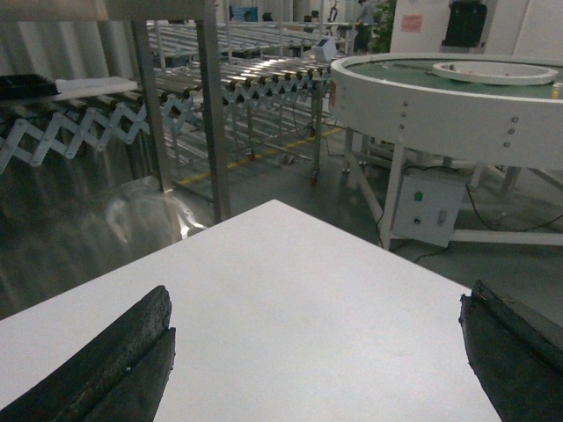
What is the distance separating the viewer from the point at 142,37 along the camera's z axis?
0.99 metres

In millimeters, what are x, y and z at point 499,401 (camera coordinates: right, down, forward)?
(53, 46, 89)

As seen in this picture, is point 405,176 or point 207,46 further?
point 405,176

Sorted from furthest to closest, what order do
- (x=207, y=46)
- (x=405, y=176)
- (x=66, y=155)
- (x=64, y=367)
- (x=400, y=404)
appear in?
(x=405, y=176) > (x=66, y=155) > (x=207, y=46) > (x=400, y=404) > (x=64, y=367)

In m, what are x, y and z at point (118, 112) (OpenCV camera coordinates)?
(-0.589, -0.373, 1.225)

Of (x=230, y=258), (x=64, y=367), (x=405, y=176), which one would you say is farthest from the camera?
(x=405, y=176)

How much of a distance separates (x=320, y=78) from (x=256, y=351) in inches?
84.28

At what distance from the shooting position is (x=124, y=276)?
50.1 centimetres

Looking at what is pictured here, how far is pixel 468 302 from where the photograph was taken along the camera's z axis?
0.10 meters

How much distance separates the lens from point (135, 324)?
8.2cm

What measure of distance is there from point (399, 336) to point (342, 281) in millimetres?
112

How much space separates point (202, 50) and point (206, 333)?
73.6 cm

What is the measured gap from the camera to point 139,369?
0.260 ft

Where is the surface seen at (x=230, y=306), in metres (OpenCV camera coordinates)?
(-0.074, 0.111, 0.456)

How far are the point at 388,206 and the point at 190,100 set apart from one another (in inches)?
40.36

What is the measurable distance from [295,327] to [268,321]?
3.4cm

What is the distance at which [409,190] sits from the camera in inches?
61.55

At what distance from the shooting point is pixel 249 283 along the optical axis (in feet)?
1.62

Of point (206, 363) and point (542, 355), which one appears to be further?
point (206, 363)

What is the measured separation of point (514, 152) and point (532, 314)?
144.3 centimetres

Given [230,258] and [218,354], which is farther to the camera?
[230,258]

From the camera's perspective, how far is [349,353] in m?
0.39

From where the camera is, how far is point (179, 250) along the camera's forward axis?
1.846 ft
